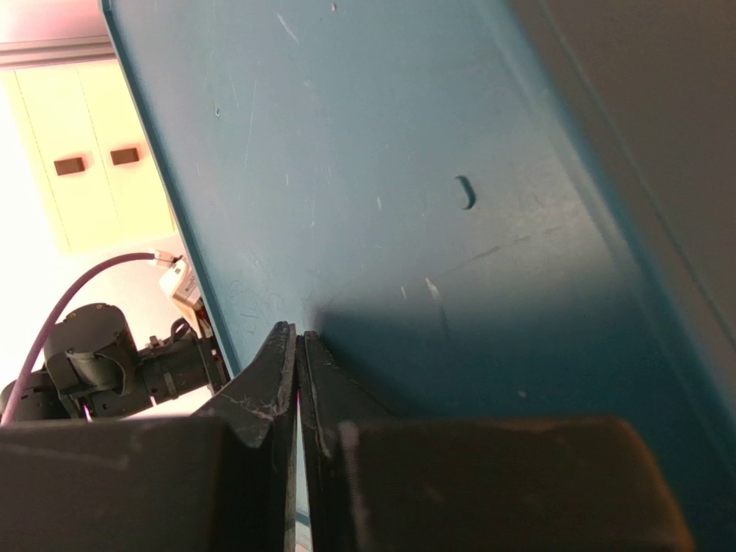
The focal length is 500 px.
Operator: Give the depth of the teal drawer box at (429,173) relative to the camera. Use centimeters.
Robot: Approx. 8.1 cm.
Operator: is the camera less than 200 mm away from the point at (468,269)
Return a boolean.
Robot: True
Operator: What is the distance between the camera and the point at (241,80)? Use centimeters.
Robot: Approx. 14.1 cm.
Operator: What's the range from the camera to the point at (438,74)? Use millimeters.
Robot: Approx. 73 mm.
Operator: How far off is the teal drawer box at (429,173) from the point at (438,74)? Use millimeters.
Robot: Approx. 15 mm.
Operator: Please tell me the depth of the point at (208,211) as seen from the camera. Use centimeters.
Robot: Approx. 20.7 cm.
